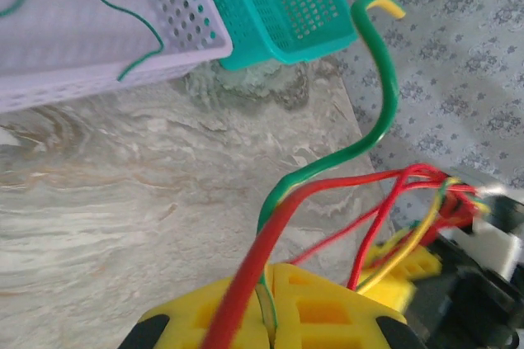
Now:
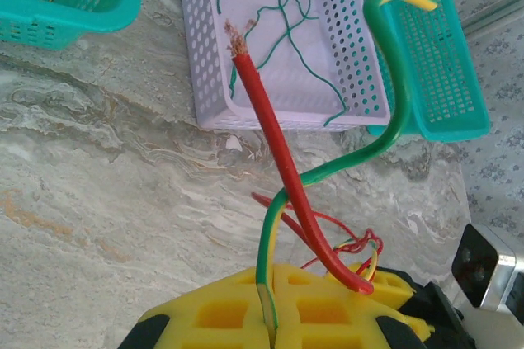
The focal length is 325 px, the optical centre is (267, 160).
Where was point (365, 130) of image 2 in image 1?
[218, 67]
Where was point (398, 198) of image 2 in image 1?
[279, 136]
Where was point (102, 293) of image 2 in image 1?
out of view
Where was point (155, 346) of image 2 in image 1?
on the gripper
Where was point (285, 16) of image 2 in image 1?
out of view
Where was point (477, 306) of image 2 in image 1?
moved
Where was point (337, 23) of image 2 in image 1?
out of view
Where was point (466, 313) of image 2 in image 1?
moved
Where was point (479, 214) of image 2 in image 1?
[369, 125]
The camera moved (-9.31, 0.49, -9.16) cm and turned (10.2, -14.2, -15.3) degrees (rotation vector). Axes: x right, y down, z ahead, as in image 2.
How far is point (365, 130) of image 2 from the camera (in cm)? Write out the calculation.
In image 1: (218, 67)
Lens distortion: small
Corrected for the turn = (218, 67) rotated by (-10.2, 14.2, 15.3) degrees = (316, 128)
Disparity in x = 316 - 365 = -49 px
Pixels from centre = 316 - 267 = 49 px
Depth = (focal length · move right - pixels from centre · move ahead) / disparity = (325 · (-9.31) - 49 · (-9.16)) / (-49) = (-3025.75 - (-448.84)) / (-49) = -2576.91 / (-49) = 52.6 cm
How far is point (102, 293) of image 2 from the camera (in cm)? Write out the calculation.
In image 1: out of view, so can't triangulate
Estimated depth ≈ 26.8 cm
